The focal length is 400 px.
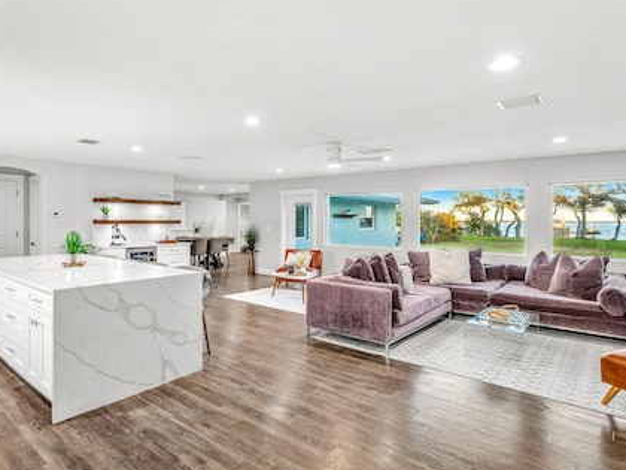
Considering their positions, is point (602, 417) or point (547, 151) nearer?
point (602, 417)

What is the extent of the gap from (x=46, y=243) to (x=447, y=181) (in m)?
7.07

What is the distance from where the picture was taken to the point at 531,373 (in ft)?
12.5

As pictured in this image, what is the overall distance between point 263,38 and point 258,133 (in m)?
2.31

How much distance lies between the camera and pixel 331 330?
4679mm

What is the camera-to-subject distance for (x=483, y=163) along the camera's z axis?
6809 mm

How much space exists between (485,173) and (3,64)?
6.55 metres

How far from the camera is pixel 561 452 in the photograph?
2.56 meters

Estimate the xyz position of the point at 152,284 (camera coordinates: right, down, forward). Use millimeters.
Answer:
(-1322, 399, 3146)

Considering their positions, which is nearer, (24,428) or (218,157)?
(24,428)

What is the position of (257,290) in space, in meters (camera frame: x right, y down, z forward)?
(-1.12, 1.06, 7.64)

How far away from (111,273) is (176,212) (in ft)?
18.3

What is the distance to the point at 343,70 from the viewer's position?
262 cm

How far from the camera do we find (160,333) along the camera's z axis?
3.22 metres

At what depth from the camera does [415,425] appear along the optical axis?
280 cm

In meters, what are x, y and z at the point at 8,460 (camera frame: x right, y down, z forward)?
(-1.77, 1.30, 2.17)

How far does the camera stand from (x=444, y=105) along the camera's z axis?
11.3 ft

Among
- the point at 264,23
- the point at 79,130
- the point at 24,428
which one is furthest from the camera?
the point at 79,130

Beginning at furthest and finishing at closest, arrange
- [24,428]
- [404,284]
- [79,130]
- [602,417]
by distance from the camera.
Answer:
1. [404,284]
2. [79,130]
3. [602,417]
4. [24,428]

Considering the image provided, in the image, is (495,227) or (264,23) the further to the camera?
(495,227)

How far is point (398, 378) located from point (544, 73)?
8.55 ft

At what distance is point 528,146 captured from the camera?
547cm

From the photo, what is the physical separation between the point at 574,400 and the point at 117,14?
404 centimetres
